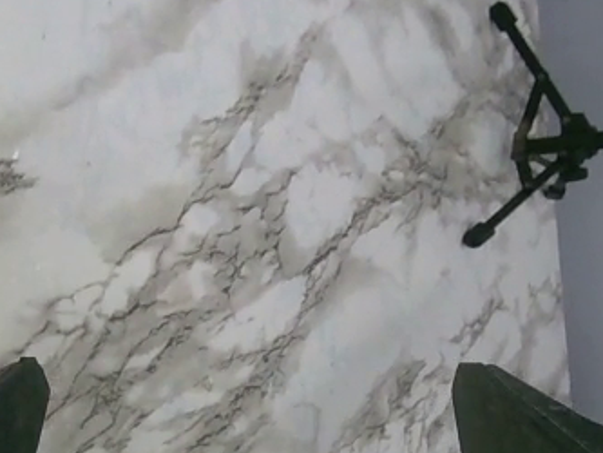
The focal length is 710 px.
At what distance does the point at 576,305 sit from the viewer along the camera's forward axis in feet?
2.447

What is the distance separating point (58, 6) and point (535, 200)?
0.498m

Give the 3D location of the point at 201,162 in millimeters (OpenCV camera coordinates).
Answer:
(-44, -28, 315)

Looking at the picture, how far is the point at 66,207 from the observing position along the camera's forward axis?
25.7 cm

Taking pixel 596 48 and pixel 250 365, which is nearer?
pixel 250 365

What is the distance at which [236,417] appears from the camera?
1.062 feet

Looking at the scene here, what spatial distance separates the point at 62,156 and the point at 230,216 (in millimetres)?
91

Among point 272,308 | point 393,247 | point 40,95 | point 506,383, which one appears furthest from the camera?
point 393,247

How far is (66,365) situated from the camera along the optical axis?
9.95 inches

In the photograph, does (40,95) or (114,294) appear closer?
(40,95)

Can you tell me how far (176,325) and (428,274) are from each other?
0.231 m

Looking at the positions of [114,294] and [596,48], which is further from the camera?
[596,48]

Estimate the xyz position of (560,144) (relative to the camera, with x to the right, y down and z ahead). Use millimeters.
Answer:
(202, -63, 565)

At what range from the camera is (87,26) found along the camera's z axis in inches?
10.63

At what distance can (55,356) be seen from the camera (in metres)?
0.250

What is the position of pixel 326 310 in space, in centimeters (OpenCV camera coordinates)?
(1.4, 4.6, 38.6)

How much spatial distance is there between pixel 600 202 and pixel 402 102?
0.344 meters

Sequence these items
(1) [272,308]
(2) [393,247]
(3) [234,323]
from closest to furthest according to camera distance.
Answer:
(3) [234,323] < (1) [272,308] < (2) [393,247]

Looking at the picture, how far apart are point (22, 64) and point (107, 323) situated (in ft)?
0.321

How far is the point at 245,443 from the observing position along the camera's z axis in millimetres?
328

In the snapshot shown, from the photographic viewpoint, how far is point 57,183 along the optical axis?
0.255 m

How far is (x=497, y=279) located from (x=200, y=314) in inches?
13.33

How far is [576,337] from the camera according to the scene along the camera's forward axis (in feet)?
2.475
